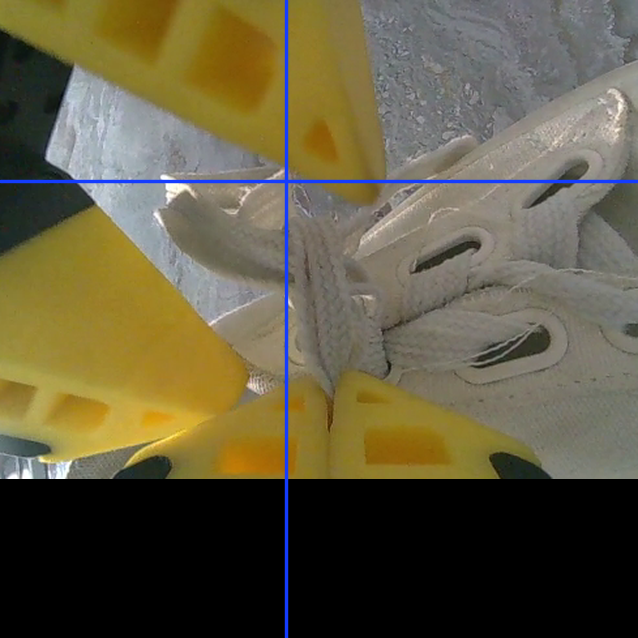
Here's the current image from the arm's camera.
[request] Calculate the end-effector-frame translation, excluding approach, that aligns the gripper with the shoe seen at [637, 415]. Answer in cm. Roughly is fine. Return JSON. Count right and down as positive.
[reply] {"right_cm": 6, "down_cm": 0}
